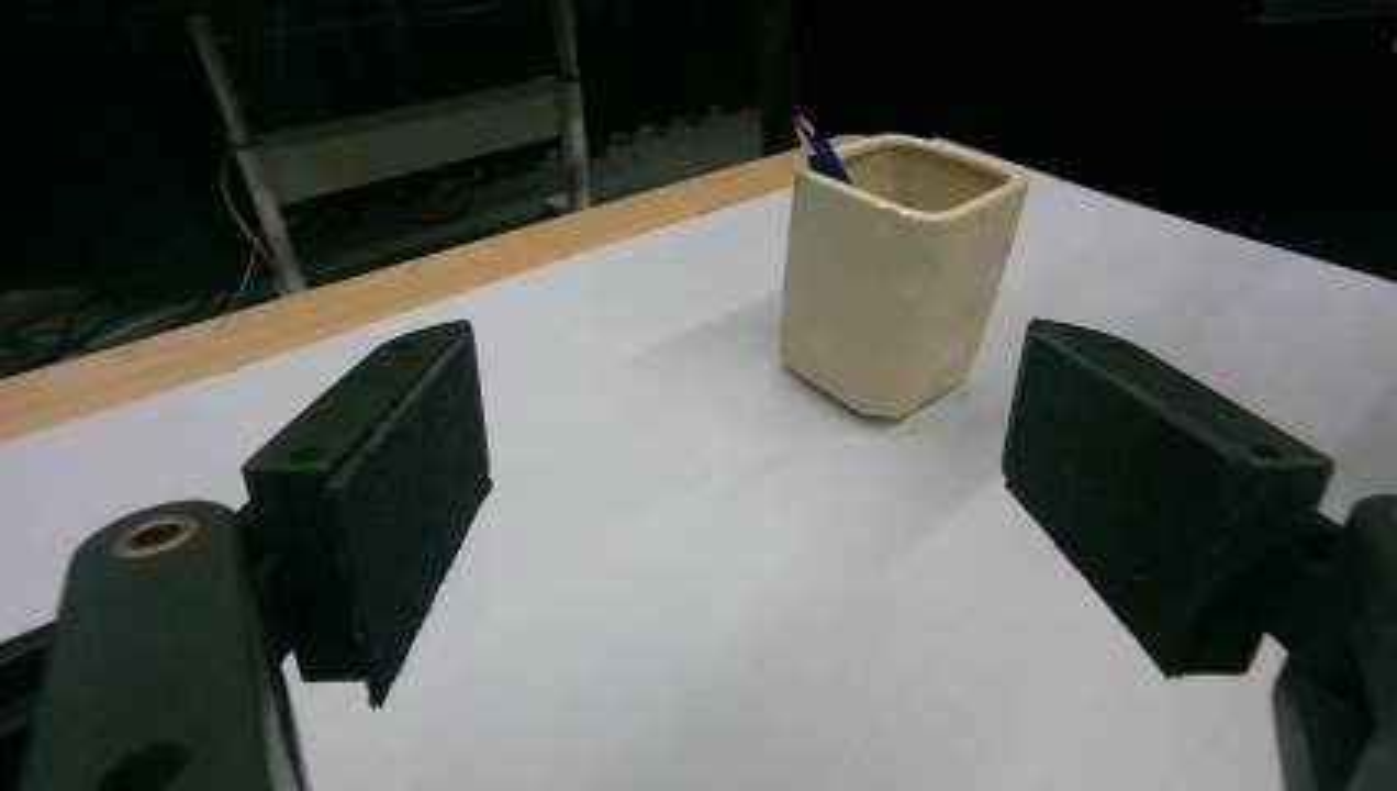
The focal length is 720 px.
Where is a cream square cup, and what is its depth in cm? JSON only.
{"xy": [901, 242], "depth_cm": 28.4}
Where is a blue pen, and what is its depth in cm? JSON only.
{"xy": [828, 166], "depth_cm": 32.3}
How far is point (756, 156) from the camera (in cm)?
235.1
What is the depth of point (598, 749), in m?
0.22
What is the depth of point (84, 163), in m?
1.39
